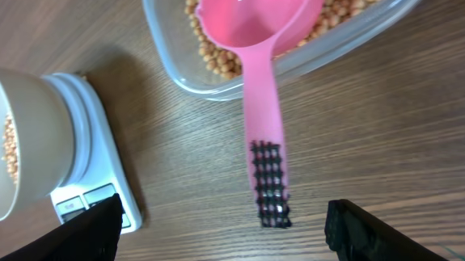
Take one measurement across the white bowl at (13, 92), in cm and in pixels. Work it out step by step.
True size ≈ 13.3 cm
Edges: (23, 73), (23, 207)
Size in pixels = 207 - 73 = 134 px
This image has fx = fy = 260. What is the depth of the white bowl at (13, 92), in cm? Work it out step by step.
Distance = focal length × true size / size in pixels = 260 × 13.3 / 134 = 25.8 cm
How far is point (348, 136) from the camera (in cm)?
18.9
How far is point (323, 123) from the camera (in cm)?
19.7
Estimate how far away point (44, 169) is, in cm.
25.7
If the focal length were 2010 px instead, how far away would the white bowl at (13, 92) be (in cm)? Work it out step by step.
Distance = focal length × true size / size in pixels = 2010 × 13.3 / 134 = 199.5 cm
